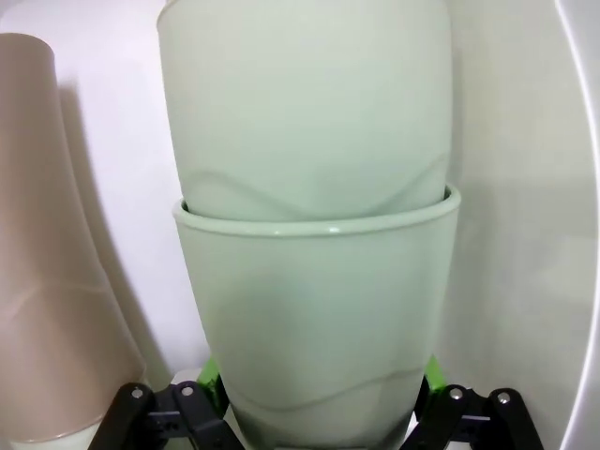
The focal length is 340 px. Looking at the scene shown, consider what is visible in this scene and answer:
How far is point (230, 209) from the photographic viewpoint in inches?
2.54

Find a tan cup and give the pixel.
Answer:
(47, 235)

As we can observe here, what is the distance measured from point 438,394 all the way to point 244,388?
0.060 metres

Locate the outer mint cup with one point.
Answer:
(319, 320)

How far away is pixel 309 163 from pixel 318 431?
0.075 m

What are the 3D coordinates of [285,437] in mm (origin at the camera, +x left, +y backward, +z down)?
(4, -92, 62)

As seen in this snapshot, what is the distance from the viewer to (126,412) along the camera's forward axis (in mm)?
76

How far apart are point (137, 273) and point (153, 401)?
16.5 cm

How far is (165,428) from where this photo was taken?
3.41 inches

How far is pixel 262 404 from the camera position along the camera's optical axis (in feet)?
0.281

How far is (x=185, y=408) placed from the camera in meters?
0.084

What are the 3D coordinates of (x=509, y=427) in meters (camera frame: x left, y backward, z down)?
(-0.057, -0.068, 0.051)

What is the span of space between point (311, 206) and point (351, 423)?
65 millimetres

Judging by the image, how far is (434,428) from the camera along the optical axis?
0.075 meters

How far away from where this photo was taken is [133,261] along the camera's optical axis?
230 millimetres

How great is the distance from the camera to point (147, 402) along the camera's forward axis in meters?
0.084

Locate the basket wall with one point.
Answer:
[525,187]
